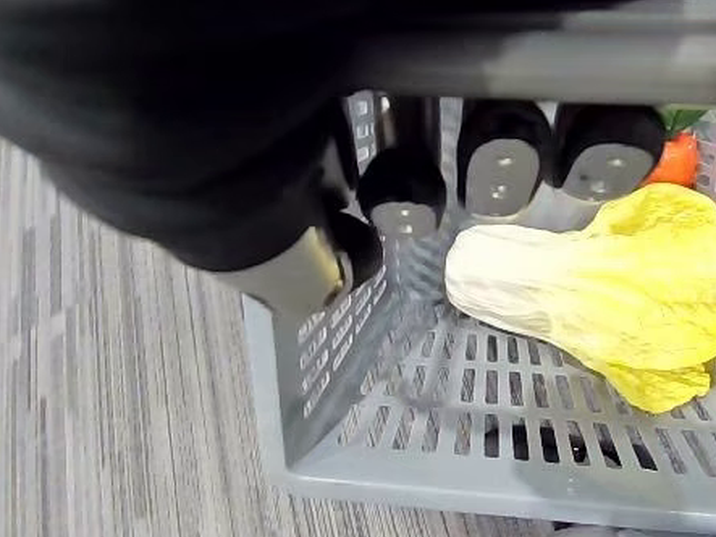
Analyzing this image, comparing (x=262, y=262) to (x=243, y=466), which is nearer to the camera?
(x=262, y=262)

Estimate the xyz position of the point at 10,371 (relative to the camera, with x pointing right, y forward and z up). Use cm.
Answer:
(-61.8, 94.1, -18.1)

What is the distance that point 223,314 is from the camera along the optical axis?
83.6 centimetres

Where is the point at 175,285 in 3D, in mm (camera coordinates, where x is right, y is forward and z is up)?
(-314, 884, -28)

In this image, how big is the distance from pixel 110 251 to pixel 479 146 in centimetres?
99.3

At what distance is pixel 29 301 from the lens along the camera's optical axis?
975 millimetres

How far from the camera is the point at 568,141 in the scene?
8.4 cm

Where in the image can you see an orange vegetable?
(673,160)

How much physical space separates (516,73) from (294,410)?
0.769ft

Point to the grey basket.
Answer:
(540, 477)

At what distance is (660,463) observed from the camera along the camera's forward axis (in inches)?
10.29

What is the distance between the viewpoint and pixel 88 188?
0.06m

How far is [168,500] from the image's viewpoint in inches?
30.30

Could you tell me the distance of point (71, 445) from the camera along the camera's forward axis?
0.86m

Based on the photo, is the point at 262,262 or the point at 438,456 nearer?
the point at 262,262

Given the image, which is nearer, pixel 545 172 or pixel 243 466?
pixel 545 172

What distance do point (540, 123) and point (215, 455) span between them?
2.584 ft

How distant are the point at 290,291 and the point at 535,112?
5.4cm

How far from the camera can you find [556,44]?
2.80 inches

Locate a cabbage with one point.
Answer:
(606, 291)
